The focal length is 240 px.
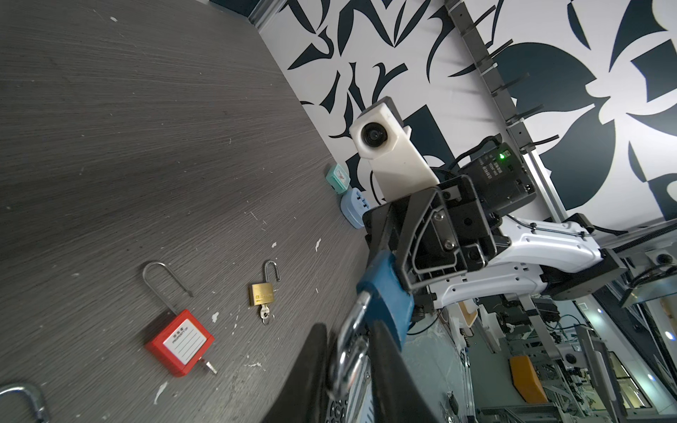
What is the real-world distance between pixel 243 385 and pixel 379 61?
2.355ft

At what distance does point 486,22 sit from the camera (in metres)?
0.554

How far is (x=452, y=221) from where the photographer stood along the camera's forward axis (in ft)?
0.616

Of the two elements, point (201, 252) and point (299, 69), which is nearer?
point (201, 252)

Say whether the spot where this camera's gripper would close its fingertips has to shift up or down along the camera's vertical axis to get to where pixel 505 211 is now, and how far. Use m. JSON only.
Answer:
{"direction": "up", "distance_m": 0.042}

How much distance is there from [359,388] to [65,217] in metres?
0.448

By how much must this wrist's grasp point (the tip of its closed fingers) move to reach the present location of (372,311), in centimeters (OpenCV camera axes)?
(1.2, -0.4, 1.5)

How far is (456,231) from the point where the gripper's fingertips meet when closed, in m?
0.131

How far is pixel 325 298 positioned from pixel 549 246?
1.190 ft

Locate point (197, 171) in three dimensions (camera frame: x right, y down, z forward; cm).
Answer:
(-22.0, -4.2, 34.8)

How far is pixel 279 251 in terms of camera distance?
0.409 meters

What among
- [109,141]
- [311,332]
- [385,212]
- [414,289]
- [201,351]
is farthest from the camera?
[109,141]

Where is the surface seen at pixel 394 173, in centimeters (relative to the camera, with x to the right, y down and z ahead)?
(4.2, -2.3, 20.6)

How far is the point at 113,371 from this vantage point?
20.7cm

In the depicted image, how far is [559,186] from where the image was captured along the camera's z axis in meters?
0.612

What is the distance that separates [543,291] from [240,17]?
89.8cm

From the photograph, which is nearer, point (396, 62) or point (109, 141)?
point (109, 141)

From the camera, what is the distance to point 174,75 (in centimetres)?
38.6

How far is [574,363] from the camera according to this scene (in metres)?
0.648

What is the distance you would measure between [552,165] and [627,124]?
0.497 ft

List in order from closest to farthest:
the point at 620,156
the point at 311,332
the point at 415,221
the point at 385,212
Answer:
the point at 311,332
the point at 415,221
the point at 385,212
the point at 620,156

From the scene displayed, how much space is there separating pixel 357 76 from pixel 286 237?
19.62 inches

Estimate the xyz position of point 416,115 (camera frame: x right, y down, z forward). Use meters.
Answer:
(0.198, -0.229, 0.672)

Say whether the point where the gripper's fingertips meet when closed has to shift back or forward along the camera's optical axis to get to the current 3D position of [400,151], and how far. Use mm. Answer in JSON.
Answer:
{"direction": "forward", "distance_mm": 101}

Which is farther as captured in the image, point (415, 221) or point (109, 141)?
point (109, 141)

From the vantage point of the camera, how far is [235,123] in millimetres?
452

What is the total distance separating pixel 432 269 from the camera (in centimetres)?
15.3
